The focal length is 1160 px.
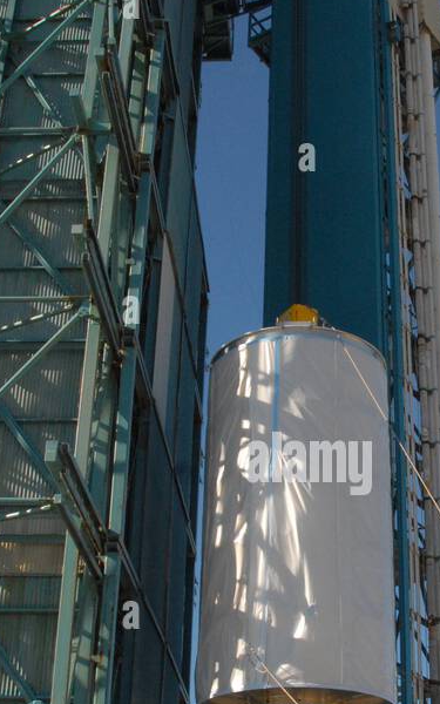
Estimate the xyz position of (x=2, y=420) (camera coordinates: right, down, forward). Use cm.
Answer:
(-324, 105, 1772)

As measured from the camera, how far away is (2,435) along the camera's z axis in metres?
17.7

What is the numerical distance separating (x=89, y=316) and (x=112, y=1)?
6.02m

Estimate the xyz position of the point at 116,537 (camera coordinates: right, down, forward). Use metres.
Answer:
(-1.47, 2.64, 16.47)

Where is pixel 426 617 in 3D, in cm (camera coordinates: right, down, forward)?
(407, 523, 2233)

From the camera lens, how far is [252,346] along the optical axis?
57.0 ft

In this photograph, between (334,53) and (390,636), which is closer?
(390,636)

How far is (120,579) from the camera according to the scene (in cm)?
1684

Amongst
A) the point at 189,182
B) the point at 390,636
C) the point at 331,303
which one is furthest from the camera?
the point at 189,182

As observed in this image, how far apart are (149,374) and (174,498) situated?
3.44 m

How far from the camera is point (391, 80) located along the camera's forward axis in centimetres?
2514

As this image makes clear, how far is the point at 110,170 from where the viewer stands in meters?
19.2

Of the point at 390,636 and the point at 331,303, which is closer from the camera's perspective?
the point at 390,636

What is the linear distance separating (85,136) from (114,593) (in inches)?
281

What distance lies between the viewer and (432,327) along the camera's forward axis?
86.0 ft

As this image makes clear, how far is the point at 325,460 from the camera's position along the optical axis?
639 inches

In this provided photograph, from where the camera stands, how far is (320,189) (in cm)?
2290

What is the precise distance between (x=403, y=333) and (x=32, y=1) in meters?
8.84

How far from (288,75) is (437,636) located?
11.8 meters

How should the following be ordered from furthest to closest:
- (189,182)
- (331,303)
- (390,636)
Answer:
(189,182), (331,303), (390,636)

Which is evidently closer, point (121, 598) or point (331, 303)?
point (121, 598)

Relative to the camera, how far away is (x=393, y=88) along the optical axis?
990 inches

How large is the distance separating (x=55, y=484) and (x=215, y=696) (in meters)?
3.55
